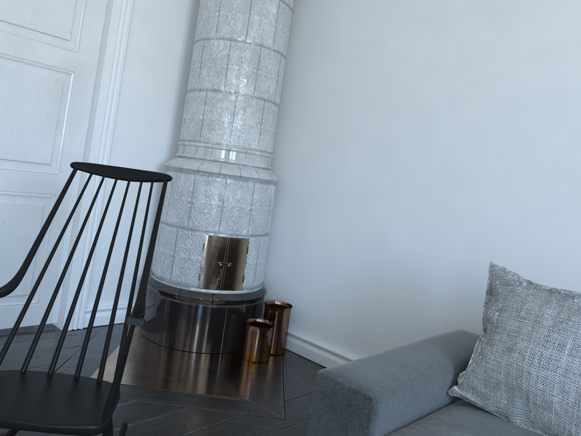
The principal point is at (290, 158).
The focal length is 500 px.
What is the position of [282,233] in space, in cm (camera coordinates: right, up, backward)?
(-5, -49, -327)

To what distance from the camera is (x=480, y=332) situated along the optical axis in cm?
234

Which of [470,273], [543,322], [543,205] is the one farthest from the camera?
[470,273]

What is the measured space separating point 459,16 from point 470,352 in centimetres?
165

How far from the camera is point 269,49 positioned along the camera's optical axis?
10.0 ft

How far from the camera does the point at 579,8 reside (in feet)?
7.30

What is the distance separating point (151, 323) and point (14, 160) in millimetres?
1192

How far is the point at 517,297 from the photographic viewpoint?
1.71m

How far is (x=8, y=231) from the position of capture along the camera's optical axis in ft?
8.88

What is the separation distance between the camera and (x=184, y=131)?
308 centimetres

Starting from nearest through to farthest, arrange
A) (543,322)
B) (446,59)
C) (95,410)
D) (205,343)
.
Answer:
(95,410) → (543,322) → (446,59) → (205,343)

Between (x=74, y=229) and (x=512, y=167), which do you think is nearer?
(x=512, y=167)

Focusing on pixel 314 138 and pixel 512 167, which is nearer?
pixel 512 167

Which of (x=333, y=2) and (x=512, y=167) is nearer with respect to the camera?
(x=512, y=167)

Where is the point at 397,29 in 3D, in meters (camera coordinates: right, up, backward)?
(0.61, 0.74, -2.86)

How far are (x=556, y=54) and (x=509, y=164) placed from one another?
21.1 inches

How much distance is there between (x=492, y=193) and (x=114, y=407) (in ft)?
6.03

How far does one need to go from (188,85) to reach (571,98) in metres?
2.12

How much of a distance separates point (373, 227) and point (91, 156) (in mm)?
1680

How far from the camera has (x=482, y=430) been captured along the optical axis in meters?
1.48

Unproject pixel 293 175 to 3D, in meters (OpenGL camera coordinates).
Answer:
(0.02, -0.11, -3.27)

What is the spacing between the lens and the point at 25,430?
118 cm

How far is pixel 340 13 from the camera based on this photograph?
3.17 meters
